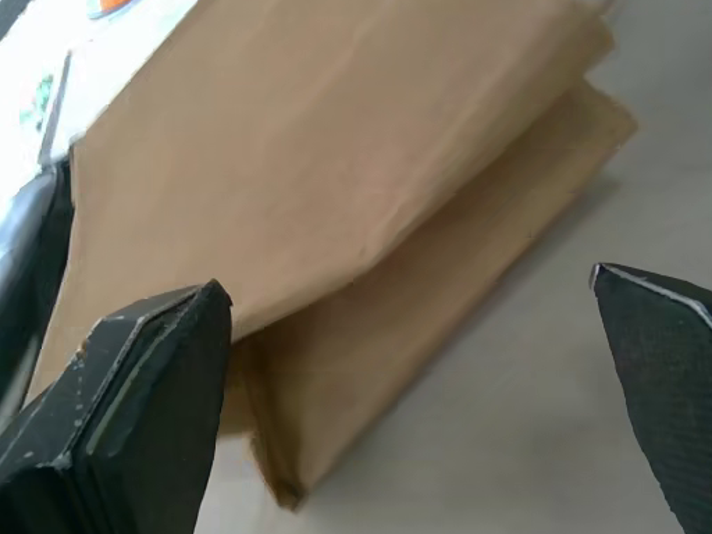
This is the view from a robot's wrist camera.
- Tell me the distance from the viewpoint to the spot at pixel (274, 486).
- 17.0 centimeters.
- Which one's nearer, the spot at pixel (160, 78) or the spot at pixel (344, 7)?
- The spot at pixel (344, 7).
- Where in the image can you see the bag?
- (353, 134)
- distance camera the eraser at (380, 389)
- Eraser not found.
